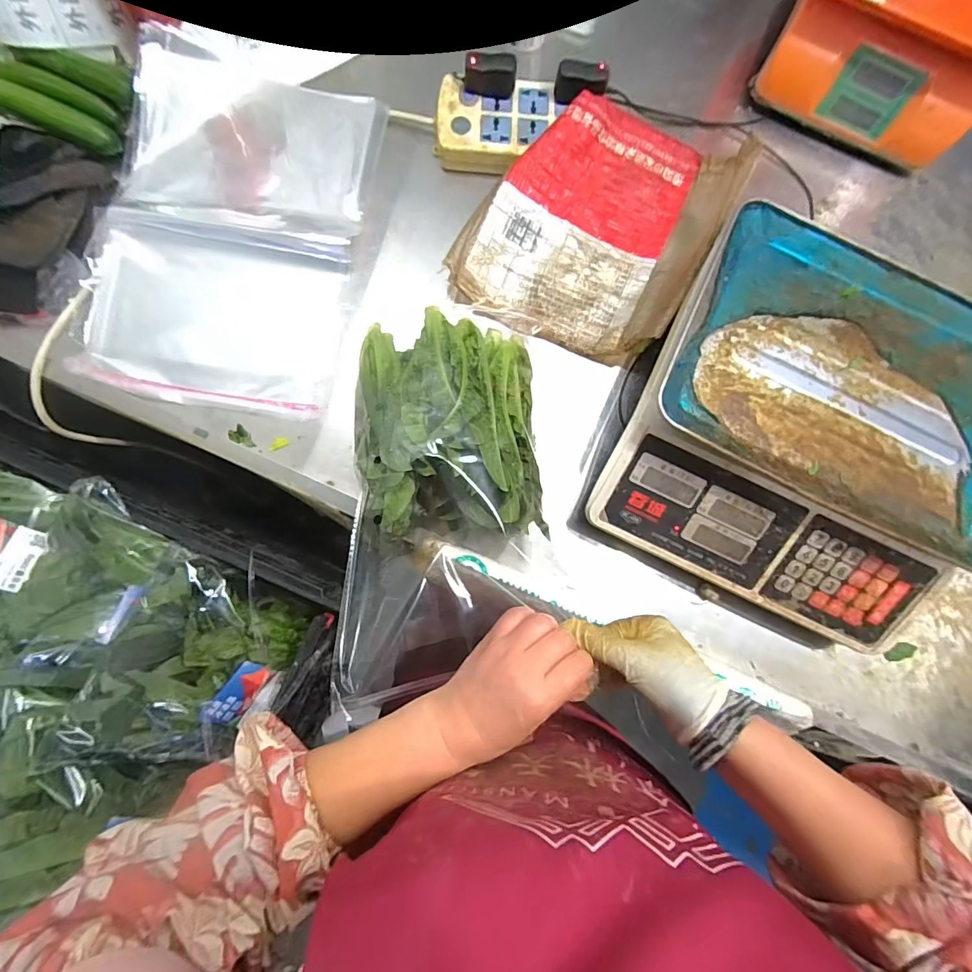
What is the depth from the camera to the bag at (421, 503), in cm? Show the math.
Opposite edges: (426, 308), (393, 710)
Physical size parallel to the image plane: about 35.3 cm
Apparent size = sqrt((426 - 393)^2 + (710 - 308)^2) = 403 px
Focal length: about 450 px
Distance from the camera = focal length * physical size / apparent size = 450 * 35.3 / 403 = 39.4 cm
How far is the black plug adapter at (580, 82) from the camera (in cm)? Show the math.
Opposite edges: (554, 82), (608, 82)
Physical size parallel to the image plane: about 6.0 cm
Apparent size = 608 - 554 = 54 px
Distance from the camera = focal length * physical size / apparent size = 450 * 6.0 / 54 = 50.0 cm
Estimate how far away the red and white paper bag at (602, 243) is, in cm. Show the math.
Opposite edges: (641, 117), (521, 333)
Physical size parallel to the image plane: about 26.7 cm
Apparent size = sqrt((641 - 521)^2 + (333 - 117)^2) = 247 px
Distance from the camera = focal length * physical size / apparent size = 450 * 26.7 / 247 = 48.6 cm
